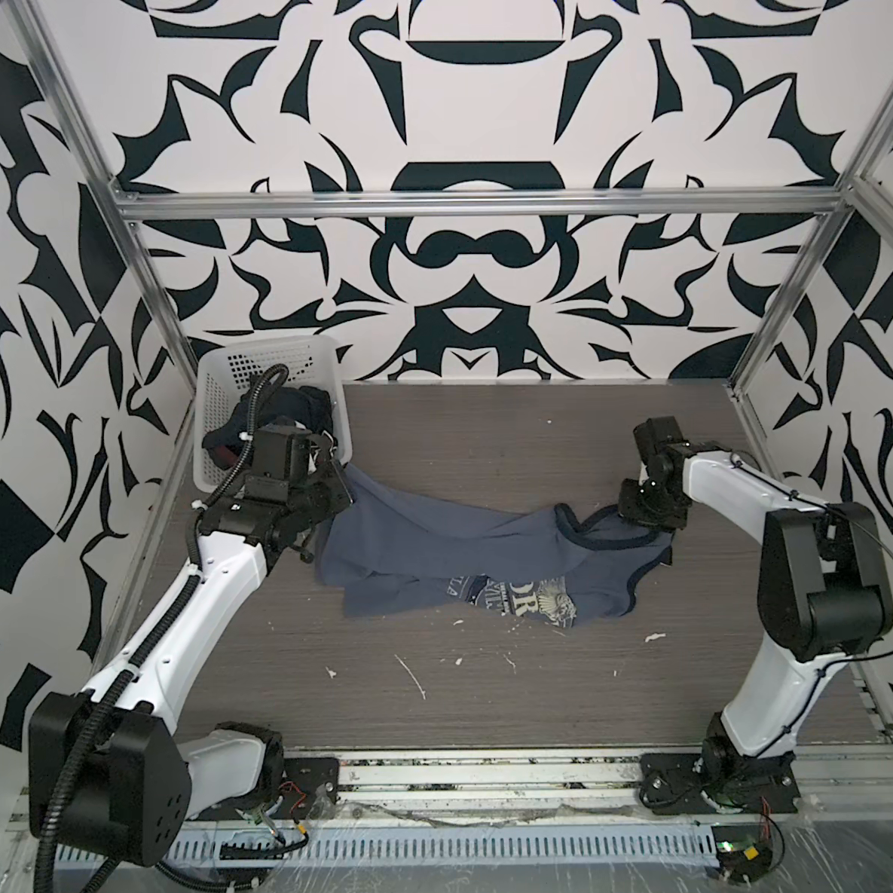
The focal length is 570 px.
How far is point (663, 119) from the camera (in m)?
0.865
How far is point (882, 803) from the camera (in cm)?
73.7
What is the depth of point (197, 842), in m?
0.714
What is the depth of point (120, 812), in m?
0.400
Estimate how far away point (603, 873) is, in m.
0.695
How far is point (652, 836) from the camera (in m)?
0.722
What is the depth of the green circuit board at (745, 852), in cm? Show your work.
Endpoints: (715, 856), (775, 848)
Actual size ~ 7.7 cm
Apparent size = sqrt((775 - 715)**2 + (856 - 848)**2) = 61 px
Depth = focal length * actual size / apparent size = 570 * 7.7 / 61 = 72.0 cm
